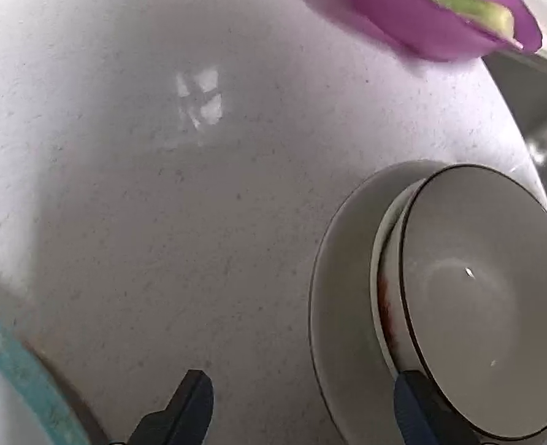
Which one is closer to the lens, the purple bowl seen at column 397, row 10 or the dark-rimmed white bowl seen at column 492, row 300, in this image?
the dark-rimmed white bowl
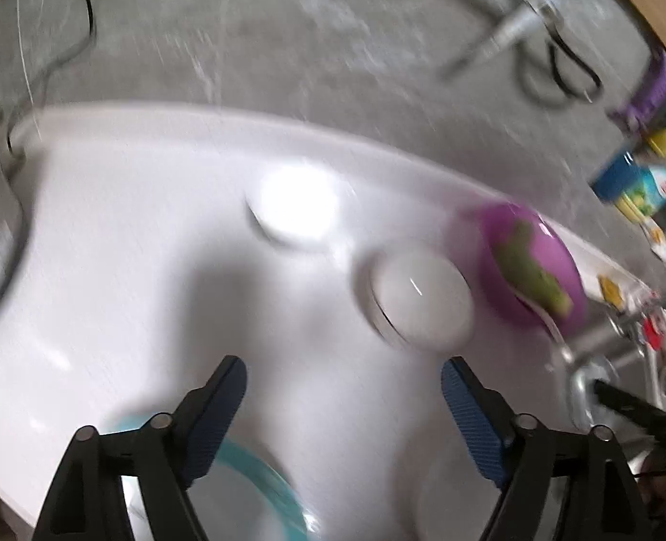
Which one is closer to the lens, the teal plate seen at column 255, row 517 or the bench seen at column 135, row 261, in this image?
the teal plate
